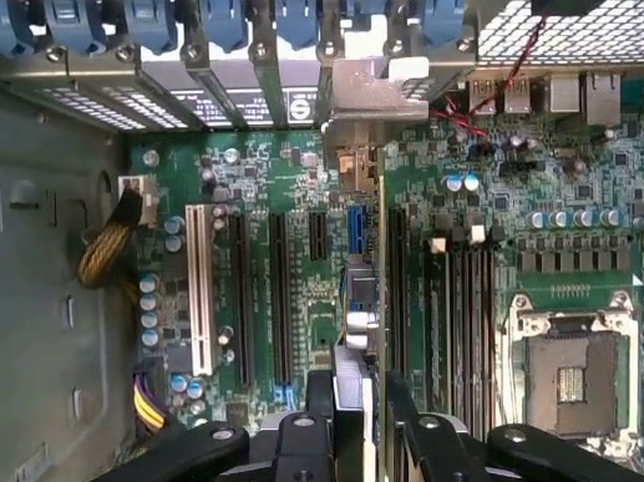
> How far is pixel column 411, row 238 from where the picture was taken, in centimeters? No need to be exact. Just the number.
26
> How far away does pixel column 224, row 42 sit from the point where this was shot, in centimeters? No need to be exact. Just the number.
14
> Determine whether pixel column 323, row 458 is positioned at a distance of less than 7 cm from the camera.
No
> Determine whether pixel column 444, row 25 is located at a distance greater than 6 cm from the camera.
Yes
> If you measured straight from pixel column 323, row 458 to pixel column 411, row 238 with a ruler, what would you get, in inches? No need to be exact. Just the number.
7
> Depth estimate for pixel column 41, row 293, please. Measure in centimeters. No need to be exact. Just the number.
18
